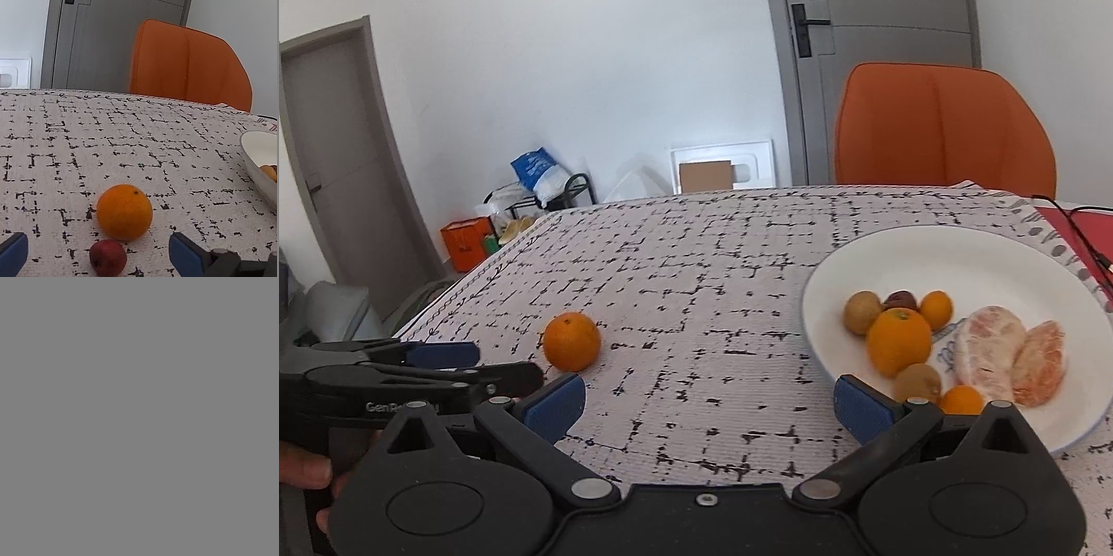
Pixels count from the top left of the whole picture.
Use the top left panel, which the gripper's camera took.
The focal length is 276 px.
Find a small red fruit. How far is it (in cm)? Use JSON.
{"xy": [107, 258], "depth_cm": 15.9}
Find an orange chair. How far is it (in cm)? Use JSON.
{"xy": [188, 64], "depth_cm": 78.1}
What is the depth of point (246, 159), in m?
0.273
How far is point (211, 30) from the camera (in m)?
1.317
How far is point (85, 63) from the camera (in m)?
1.567
